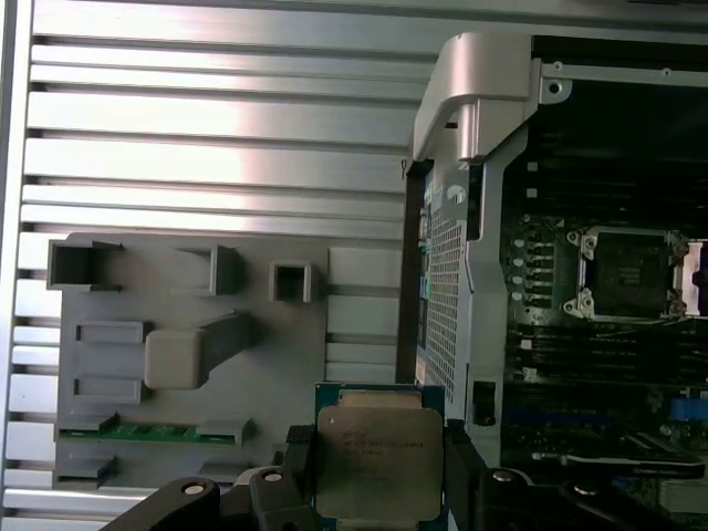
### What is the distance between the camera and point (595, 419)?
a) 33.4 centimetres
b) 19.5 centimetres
a) 33.4 centimetres

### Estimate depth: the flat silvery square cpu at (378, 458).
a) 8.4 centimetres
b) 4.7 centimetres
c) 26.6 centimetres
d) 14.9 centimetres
d) 14.9 centimetres

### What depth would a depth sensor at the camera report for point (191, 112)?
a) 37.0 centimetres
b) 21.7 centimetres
a) 37.0 centimetres

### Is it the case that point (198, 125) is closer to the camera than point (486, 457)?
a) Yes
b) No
b) No

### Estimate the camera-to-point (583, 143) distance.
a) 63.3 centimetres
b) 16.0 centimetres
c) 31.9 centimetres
c) 31.9 centimetres

